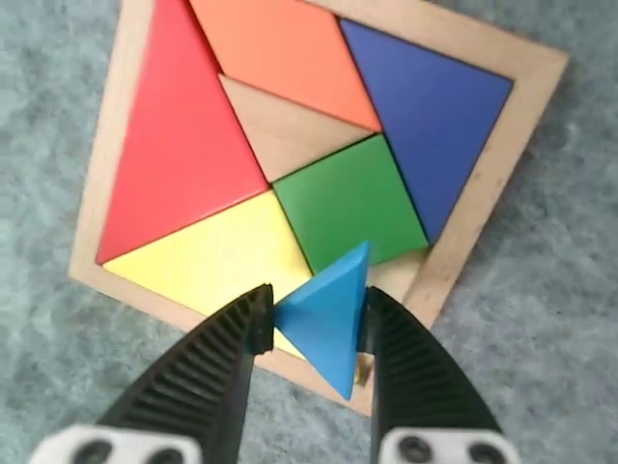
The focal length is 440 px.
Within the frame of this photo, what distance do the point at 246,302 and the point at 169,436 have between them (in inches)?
1.73

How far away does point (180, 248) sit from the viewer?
0.157m

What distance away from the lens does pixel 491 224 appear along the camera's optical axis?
0.134 meters

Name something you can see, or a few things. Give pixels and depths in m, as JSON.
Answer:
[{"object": "green square", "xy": [352, 198], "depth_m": 0.134}, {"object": "dark blue triangle", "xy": [435, 116], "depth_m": 0.124}, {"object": "small triangle", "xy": [328, 324], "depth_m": 0.117}, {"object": "yellow triangle", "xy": [223, 266], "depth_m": 0.156}, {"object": "red triangle", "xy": [179, 156], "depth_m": 0.146}, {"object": "square wooden tray", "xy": [502, 174], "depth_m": 0.122}]

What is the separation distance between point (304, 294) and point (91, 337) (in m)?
0.117

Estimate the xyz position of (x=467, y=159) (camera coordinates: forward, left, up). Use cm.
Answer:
(12.4, -4.6, 1.9)

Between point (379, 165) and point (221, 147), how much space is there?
51mm

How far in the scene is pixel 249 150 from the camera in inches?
5.50

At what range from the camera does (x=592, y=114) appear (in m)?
0.121

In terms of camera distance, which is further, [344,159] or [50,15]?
[50,15]

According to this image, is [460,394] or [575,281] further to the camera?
[575,281]

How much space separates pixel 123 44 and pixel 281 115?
2.19 inches

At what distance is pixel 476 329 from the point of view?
143 mm

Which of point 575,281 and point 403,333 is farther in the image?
point 575,281

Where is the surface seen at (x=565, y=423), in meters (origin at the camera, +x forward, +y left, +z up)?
(0.143, -0.085, -0.064)

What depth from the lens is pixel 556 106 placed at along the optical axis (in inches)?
4.82

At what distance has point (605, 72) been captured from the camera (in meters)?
0.118

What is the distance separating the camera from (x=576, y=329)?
0.444 feet
